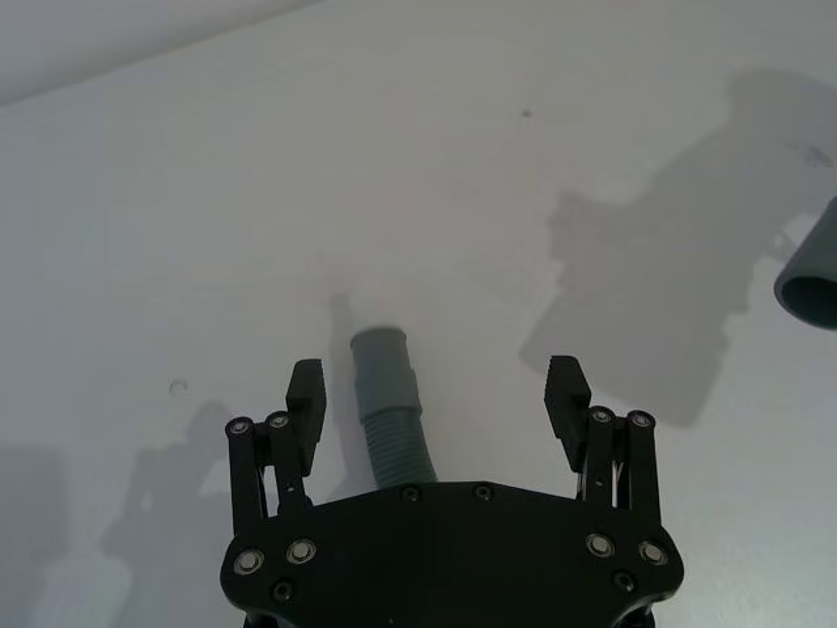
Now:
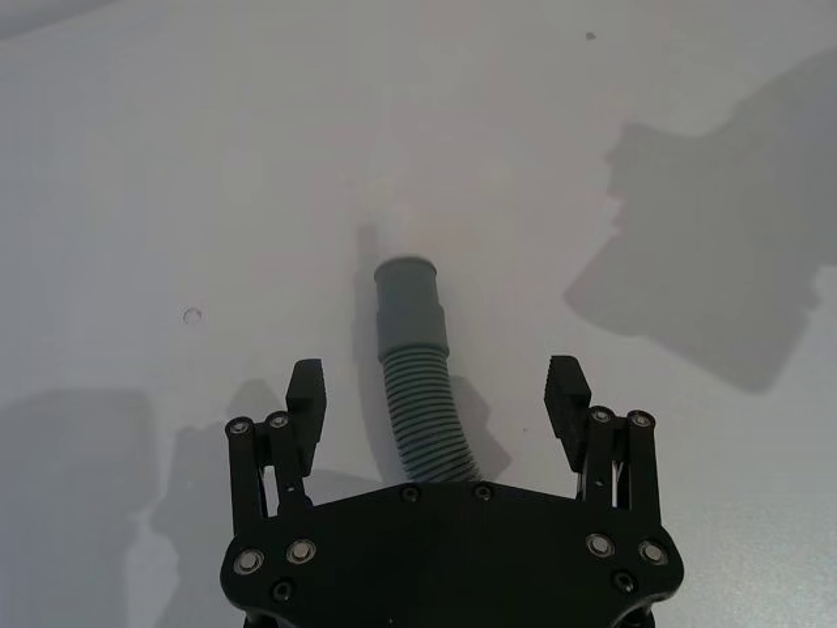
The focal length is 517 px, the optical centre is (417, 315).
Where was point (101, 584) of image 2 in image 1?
out of view
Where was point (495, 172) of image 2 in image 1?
[450, 241]
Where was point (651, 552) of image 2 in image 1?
on the gripper
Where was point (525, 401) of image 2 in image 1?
[491, 451]
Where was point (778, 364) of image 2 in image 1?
[702, 403]
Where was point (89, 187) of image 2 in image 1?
[67, 270]
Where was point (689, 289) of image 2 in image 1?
[625, 341]
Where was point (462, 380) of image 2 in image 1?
[434, 436]
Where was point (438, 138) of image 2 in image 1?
[398, 211]
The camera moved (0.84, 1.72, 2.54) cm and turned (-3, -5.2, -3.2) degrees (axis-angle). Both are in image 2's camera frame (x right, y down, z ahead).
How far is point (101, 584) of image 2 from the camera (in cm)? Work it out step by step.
Match in image 1: out of view, so can't triangulate
Depth by eye: about 18.3 cm
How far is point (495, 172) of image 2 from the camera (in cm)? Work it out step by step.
Match in image 1: (450, 241)
Lens distortion: small
With the camera's turn undone = (450, 241) rotated by (3, 5.2, 3.2) degrees = (503, 216)
Parallax in y = 216 - 172 = 44 px
Pixels from centre = 216 - 315 = -99 px
Depth = (focal length * move down - pixels from centre * move ahead) / parallax = (517 * 1.72 - (-99) * 2.54) / 44 = (889.24 - (-251.46)) / 44 = 1140.7 / 44 = 25.9 cm
